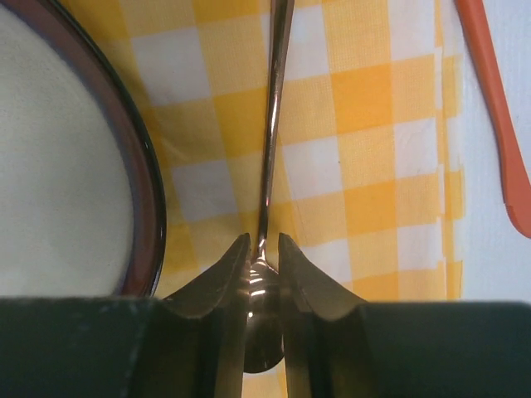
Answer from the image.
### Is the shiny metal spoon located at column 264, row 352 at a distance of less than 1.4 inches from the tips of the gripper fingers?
Nope

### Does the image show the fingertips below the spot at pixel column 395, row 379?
Nope

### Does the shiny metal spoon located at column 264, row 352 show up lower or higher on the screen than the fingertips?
Lower

